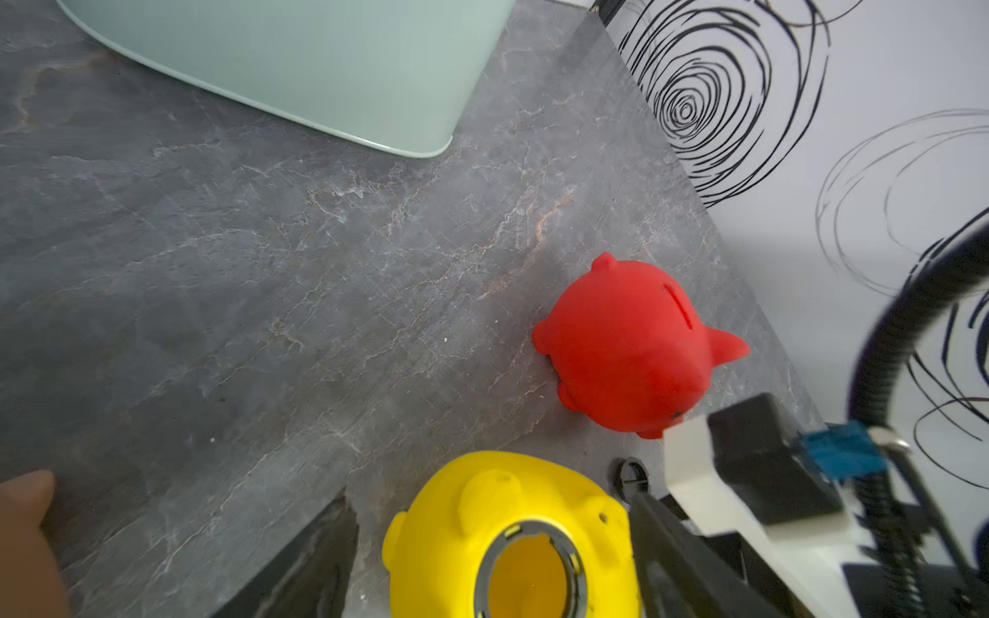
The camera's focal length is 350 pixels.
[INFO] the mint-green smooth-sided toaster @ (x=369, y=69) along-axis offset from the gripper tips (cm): 17.5
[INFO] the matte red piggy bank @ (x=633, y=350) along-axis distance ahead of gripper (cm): 11.6
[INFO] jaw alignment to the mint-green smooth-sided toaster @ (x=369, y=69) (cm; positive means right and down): -7.0, -11.5
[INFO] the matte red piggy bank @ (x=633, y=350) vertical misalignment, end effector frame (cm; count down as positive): 2.7
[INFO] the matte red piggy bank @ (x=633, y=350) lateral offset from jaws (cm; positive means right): 8.7
